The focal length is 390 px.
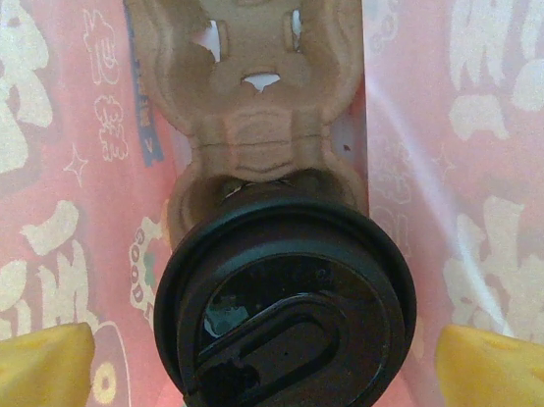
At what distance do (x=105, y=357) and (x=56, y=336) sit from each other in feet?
0.207

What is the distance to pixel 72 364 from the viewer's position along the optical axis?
0.083 m

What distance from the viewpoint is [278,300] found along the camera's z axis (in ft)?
0.369

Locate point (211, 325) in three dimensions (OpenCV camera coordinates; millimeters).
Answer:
(-18, 36, 115)

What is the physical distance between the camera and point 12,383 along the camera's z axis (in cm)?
6.4

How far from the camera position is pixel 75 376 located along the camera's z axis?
0.084 m

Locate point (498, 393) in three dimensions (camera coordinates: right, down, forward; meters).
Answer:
(0.042, 0.035, 0.072)

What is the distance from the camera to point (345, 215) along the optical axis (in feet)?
0.393

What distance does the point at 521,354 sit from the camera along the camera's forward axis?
75 mm

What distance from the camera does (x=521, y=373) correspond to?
0.226 ft

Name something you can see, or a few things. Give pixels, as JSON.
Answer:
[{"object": "black-lidded coffee cup", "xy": [287, 324]}, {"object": "cardboard cup carrier", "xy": [255, 83]}]

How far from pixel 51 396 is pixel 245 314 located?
5.3 cm

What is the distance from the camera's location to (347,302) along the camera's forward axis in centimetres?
11.3

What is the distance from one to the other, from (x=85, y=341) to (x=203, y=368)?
40mm
